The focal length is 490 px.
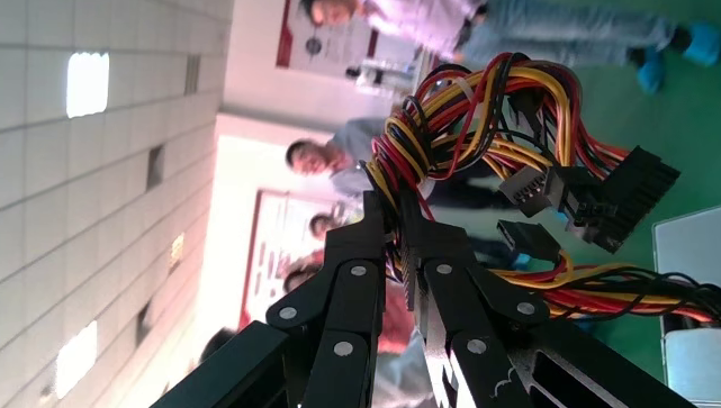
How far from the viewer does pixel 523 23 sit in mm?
2126

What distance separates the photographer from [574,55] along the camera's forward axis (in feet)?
7.467

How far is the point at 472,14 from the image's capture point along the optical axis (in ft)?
6.795

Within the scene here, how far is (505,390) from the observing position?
0.084 metres

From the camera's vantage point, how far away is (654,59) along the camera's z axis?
217.7 cm

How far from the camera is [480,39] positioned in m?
2.154
